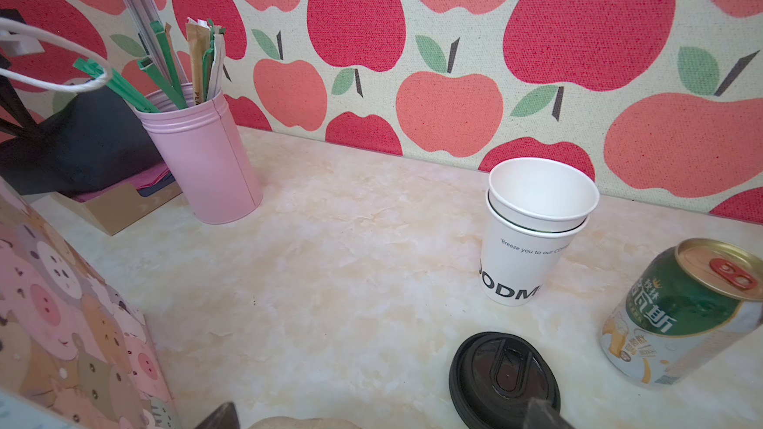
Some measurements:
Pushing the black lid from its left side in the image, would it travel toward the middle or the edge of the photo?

the edge

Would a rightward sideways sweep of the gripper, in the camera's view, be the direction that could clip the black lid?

yes

